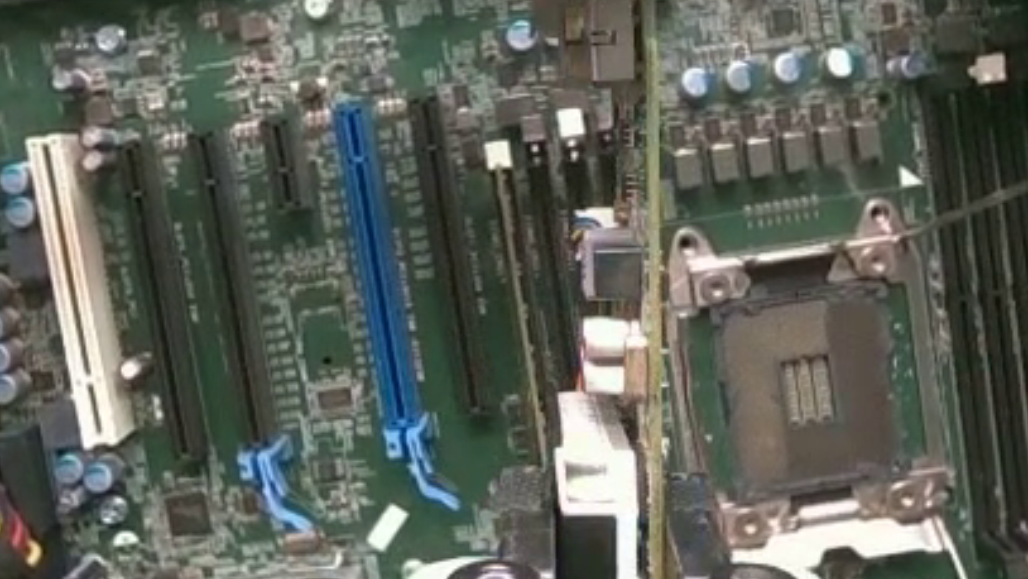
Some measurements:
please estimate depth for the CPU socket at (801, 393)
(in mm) 288 mm.
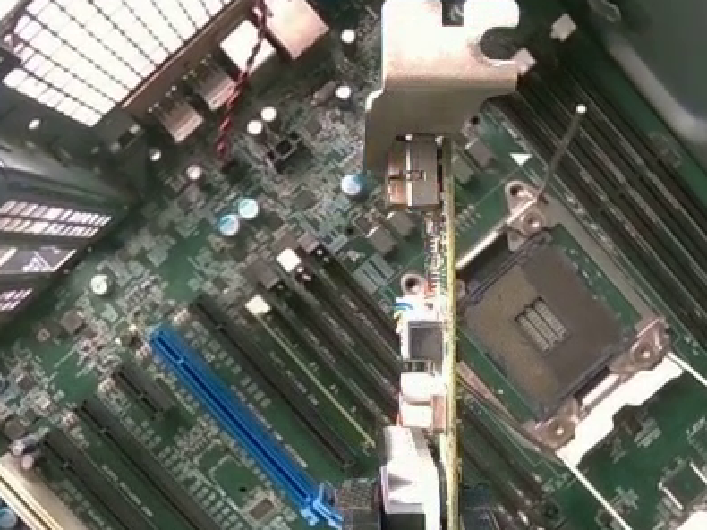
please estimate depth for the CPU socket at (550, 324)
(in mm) 285 mm.
